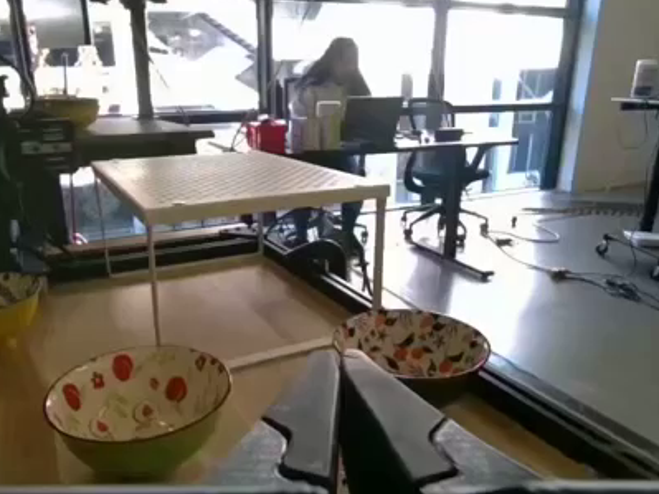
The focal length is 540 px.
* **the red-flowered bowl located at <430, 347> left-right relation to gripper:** Right.
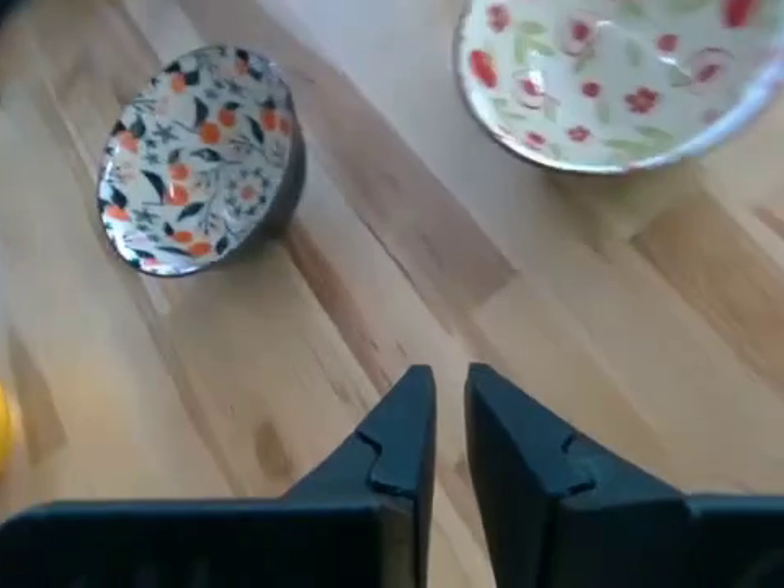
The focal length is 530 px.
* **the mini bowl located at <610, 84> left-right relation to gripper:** Right.
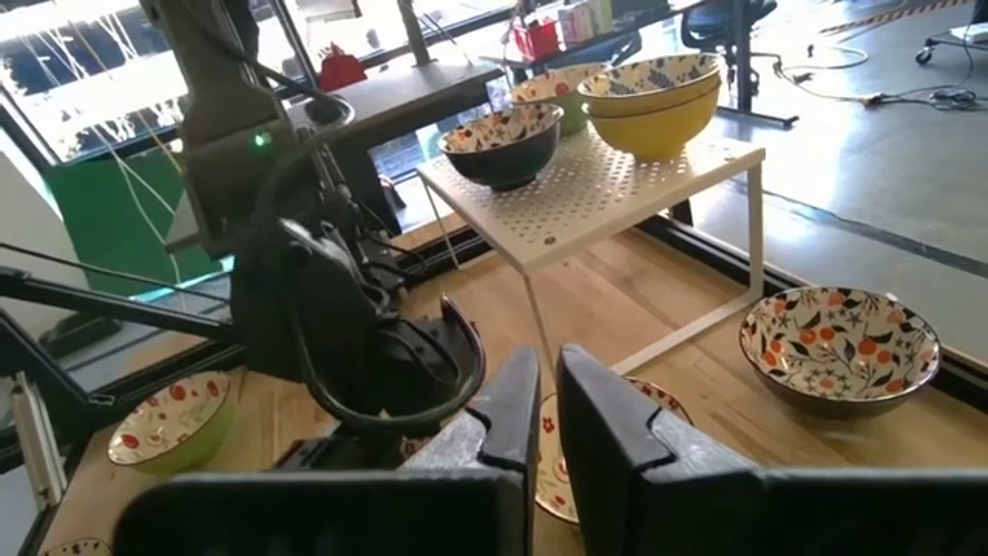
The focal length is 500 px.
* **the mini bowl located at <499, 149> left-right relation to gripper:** Left.
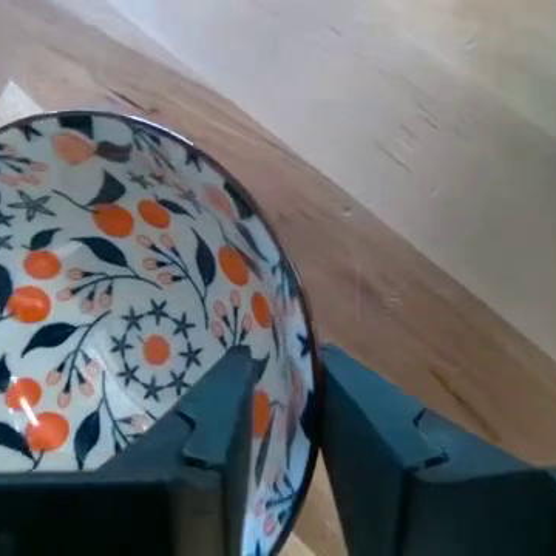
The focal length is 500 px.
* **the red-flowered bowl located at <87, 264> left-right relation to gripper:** Left.
